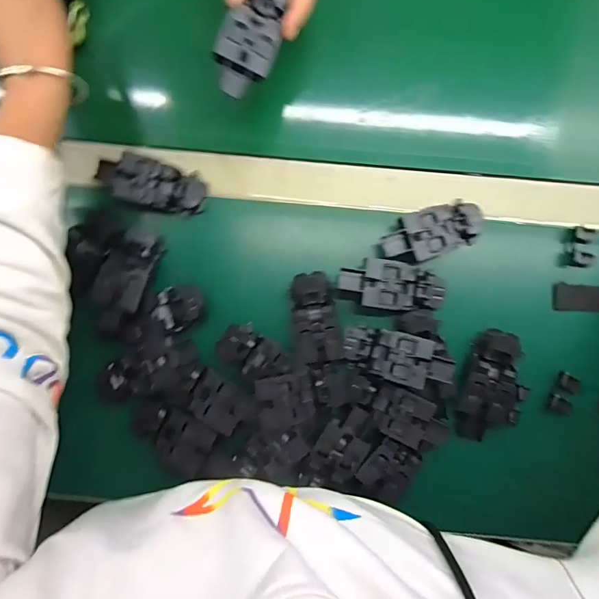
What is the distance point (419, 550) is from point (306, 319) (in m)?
0.20

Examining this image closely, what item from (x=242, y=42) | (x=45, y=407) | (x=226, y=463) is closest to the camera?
(x=45, y=407)

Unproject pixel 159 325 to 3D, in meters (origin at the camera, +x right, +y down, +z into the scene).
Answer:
(-0.127, 0.023, 0.380)

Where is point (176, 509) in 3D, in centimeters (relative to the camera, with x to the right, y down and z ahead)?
(-8.2, 14.0, 27.9)

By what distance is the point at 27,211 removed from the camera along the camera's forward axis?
11.42 inches

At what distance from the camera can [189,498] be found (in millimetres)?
294

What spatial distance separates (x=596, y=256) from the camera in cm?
40.9

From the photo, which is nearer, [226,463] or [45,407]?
[45,407]

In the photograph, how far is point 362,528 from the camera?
0.29m

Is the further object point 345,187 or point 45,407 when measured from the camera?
point 345,187

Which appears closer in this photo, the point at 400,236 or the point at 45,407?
the point at 45,407

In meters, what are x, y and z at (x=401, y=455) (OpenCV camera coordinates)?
(0.093, 0.143, 0.388)

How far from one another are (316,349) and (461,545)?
0.18 meters

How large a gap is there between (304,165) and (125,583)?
35.0cm

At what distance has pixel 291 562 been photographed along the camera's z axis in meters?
0.22

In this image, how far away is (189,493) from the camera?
0.988 feet

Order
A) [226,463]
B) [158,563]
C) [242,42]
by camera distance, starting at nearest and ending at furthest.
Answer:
[158,563]
[242,42]
[226,463]

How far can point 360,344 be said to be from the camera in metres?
0.39

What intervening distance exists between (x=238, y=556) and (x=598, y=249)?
0.41 m

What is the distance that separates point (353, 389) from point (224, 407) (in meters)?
0.12

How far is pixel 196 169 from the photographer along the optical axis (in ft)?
1.31

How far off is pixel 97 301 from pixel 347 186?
0.26 meters

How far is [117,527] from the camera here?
0.839 feet
